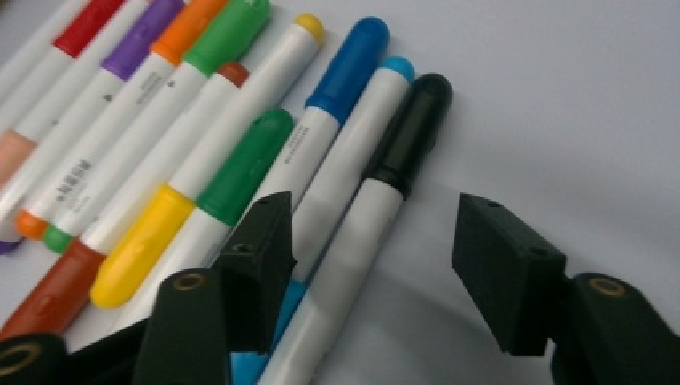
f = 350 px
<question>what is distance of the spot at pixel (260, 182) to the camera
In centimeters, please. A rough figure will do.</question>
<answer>The spot at pixel (260, 182) sits about 13 centimeters away.</answer>
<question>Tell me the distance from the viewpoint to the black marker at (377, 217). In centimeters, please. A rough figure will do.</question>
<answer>11 centimeters.</answer>
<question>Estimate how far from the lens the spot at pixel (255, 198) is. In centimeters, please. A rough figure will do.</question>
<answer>The spot at pixel (255, 198) sits about 12 centimeters away.</answer>
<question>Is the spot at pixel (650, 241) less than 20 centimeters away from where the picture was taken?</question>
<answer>yep</answer>
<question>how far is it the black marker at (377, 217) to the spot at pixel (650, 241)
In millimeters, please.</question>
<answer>It comes to 88 millimeters.</answer>
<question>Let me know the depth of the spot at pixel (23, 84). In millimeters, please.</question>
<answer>159 millimeters.</answer>
